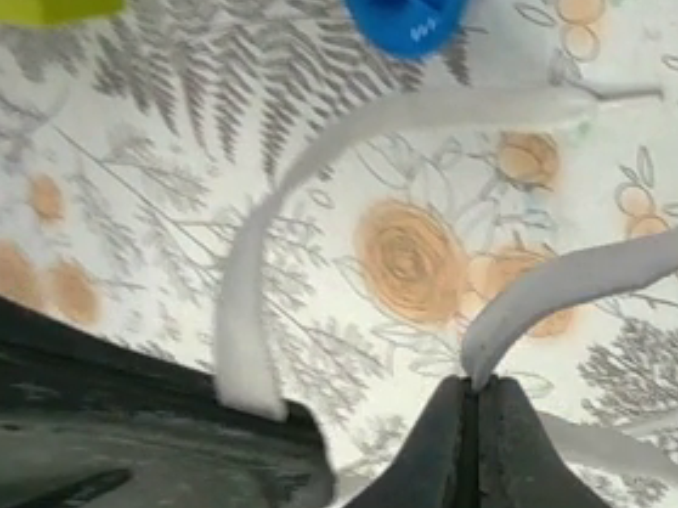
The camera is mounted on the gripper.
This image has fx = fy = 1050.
Prompt: What's the camera depth reading for the point at [356, 475]? Answer in a sentence.
Response: The point at [356, 475] sits about 36.6 cm away.

Prompt: Length of the straight line joining the point at [351, 113] and the point at [37, 249]? Answer in a sentence.
Response: That's roughly 19.2 cm.

Prompt: depth from camera for the point at [416, 458]
Tell me briefly.
Response: About 10.8 cm from the camera.

